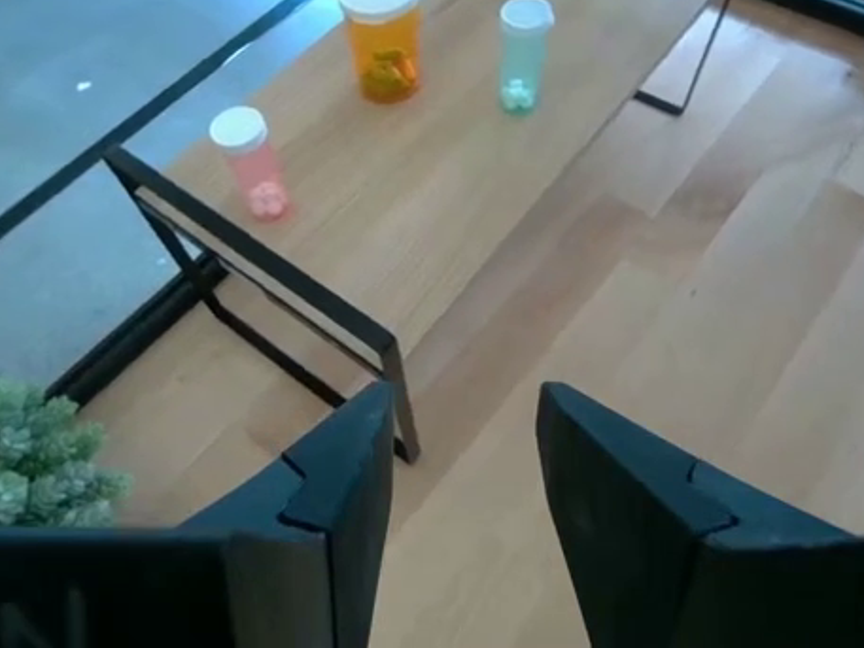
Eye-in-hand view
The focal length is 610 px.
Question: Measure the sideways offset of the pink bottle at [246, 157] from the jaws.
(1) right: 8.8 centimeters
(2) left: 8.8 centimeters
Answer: 2

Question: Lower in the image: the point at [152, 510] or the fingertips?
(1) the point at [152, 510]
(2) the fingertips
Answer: 1

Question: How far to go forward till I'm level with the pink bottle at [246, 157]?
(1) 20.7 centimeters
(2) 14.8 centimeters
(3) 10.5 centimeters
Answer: 1

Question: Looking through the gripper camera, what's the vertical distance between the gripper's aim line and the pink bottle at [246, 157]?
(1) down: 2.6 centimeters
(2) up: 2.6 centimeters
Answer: 2

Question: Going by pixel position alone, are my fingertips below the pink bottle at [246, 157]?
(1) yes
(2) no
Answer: 1

